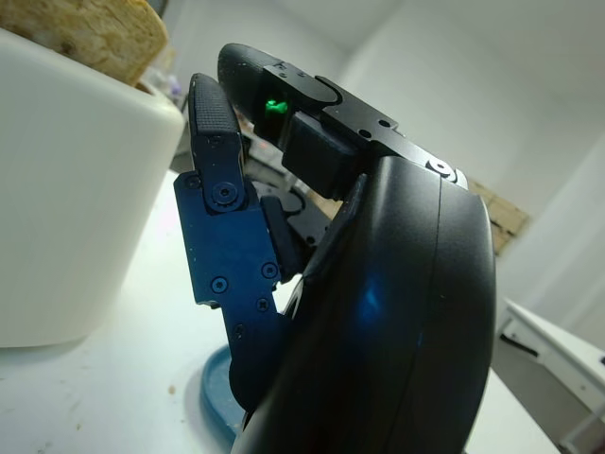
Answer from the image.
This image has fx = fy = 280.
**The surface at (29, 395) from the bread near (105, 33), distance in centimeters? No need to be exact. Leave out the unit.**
19

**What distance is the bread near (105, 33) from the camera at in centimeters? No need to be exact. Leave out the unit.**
13

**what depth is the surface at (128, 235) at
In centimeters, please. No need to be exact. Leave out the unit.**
18

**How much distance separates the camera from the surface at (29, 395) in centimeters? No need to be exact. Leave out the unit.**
15

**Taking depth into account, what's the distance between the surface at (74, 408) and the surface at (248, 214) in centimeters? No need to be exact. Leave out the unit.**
17

